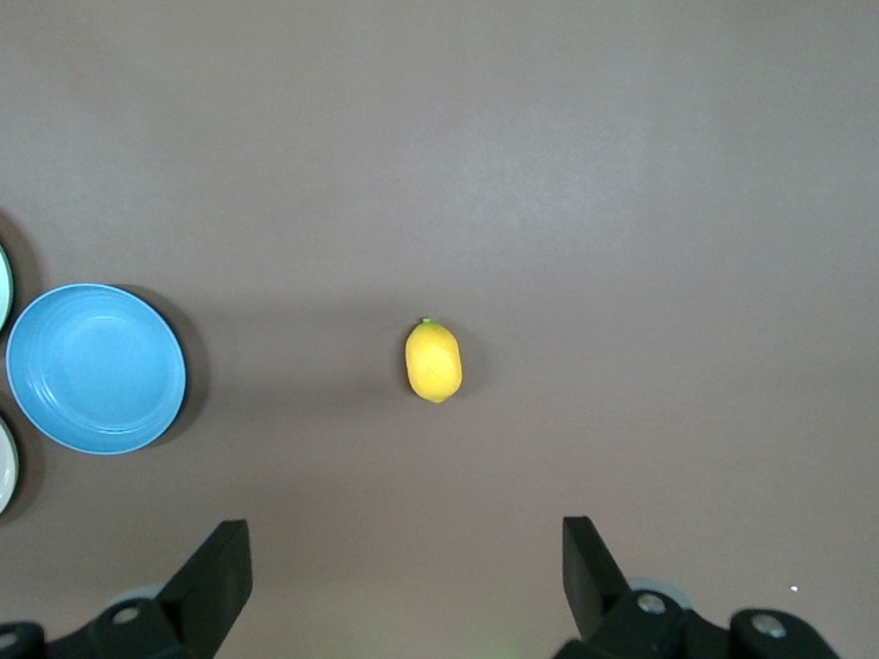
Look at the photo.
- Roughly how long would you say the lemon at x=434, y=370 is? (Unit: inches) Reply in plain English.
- Judging from the image, the lemon at x=434, y=370 is about 3.5 in long.
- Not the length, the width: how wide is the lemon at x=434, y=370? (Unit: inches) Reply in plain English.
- Measured across, the lemon at x=434, y=370 comes to 2.2 in.
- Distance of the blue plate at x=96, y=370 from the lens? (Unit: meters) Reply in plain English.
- The z-distance from the camera to the blue plate at x=96, y=370 is 0.611 m.
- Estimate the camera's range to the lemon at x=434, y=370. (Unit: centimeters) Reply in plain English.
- The lemon at x=434, y=370 has a depth from the camera of 55.3 cm.
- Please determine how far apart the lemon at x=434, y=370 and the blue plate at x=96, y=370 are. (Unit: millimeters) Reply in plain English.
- Measured in 3D, the distance from the lemon at x=434, y=370 to the blue plate at x=96, y=370 is 397 mm.
